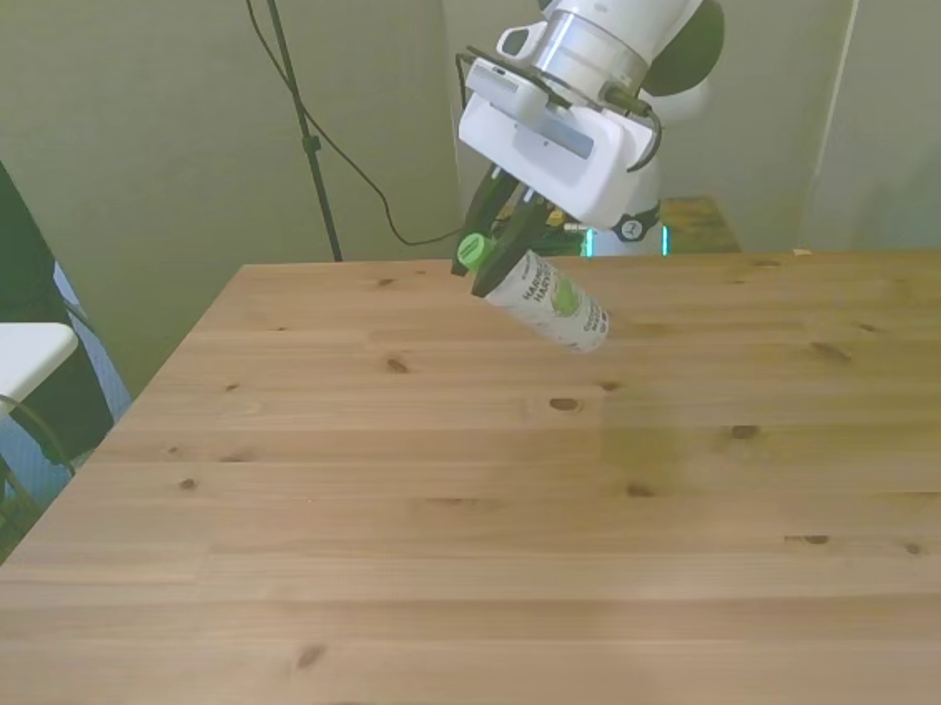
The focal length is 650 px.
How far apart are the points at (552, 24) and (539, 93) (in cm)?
5.1
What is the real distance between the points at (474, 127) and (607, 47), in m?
0.148
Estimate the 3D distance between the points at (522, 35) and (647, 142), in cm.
15.7
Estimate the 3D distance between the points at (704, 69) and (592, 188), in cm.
21.7
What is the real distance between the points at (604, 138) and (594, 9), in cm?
9.8
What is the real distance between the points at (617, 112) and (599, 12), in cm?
7.2
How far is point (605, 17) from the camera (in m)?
0.470
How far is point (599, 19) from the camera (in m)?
0.470
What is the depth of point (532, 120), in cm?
52.4
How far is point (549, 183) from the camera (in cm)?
48.9
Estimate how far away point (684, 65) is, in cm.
57.7
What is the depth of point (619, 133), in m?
0.454
